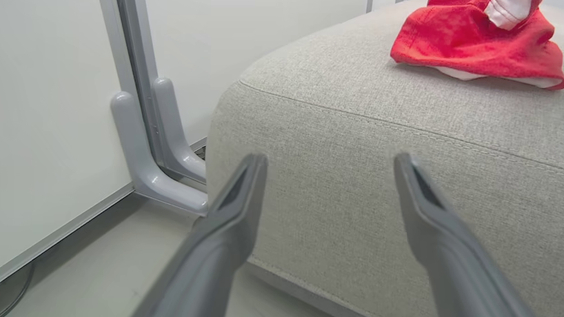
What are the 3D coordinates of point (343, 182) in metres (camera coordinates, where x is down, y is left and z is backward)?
(0.021, -0.056, -0.301)

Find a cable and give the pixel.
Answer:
[7,310]

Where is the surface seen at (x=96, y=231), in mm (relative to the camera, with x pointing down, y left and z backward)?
(130, 325, -665)

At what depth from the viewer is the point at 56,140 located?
0.52m

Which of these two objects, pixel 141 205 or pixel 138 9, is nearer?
pixel 138 9

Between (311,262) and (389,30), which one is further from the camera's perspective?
(389,30)

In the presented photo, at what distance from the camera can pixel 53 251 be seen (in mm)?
632

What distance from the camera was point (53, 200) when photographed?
539 mm

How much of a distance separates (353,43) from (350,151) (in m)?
0.17

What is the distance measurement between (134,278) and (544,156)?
58.3 cm

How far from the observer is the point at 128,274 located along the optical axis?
0.58 metres

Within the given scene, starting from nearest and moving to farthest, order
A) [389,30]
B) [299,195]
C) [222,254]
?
1. [222,254]
2. [299,195]
3. [389,30]

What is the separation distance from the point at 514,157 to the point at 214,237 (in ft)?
0.80

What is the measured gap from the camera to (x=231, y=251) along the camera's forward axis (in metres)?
0.08

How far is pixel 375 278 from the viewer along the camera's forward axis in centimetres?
32.7

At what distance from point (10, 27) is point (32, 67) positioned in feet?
0.17

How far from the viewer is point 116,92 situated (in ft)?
1.87

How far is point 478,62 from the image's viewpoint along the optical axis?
0.27 meters
